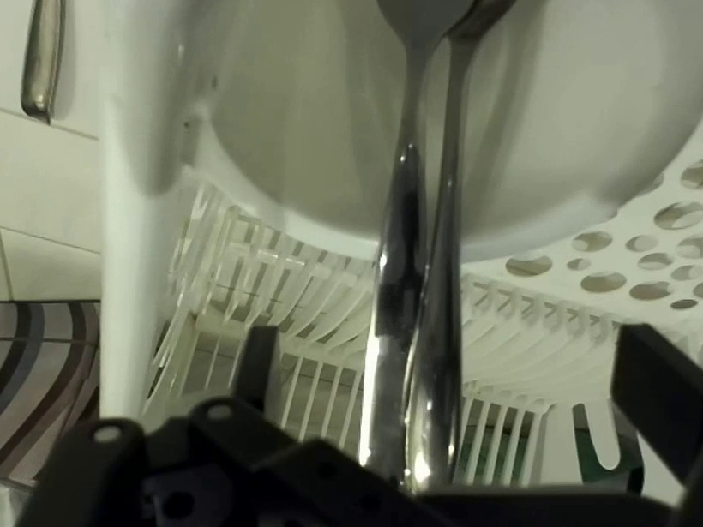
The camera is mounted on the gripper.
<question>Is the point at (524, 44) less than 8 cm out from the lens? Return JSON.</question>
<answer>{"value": false}</answer>
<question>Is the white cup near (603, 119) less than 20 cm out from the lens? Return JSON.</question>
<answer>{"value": true}</answer>
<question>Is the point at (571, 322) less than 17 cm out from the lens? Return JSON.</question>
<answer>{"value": false}</answer>
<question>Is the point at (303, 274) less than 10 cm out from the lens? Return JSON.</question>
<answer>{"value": false}</answer>
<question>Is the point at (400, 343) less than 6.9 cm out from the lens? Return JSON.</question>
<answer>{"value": false}</answer>
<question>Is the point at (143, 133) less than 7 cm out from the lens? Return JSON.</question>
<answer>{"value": false}</answer>
